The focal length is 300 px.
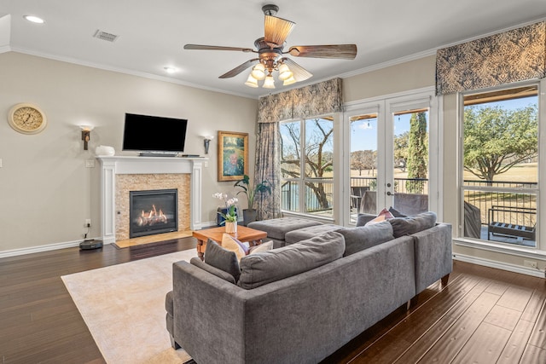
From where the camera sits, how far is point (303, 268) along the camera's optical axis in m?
1.78

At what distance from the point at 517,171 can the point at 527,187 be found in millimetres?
217

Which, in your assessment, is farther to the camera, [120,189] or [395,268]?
[120,189]

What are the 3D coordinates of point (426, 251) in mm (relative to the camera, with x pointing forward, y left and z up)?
(2779, -1424, -647)

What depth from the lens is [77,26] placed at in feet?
11.8

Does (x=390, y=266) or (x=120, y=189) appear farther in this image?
(x=120, y=189)

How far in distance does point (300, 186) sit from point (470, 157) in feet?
10.2

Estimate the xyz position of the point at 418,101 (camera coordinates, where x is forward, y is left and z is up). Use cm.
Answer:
(442, -214, 119)

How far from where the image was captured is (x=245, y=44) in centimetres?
408

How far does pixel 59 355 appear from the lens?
6.65 feet

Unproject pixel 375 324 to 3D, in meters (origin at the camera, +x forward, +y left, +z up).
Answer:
(2.42, -0.83, -1.15)

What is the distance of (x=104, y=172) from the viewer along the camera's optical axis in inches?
191

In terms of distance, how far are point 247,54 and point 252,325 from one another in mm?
4009

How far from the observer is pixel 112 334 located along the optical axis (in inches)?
89.4

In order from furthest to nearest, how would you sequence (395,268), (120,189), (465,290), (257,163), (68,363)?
(257,163)
(120,189)
(465,290)
(395,268)
(68,363)

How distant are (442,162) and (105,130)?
524 cm

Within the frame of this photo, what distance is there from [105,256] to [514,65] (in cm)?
575

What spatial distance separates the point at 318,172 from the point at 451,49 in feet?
9.57

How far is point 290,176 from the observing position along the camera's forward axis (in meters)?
6.53

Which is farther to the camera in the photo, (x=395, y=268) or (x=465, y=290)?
(x=465, y=290)

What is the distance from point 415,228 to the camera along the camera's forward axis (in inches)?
110

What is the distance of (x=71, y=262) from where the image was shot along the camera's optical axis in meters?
3.94

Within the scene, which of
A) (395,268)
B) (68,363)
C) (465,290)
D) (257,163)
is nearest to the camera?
(68,363)
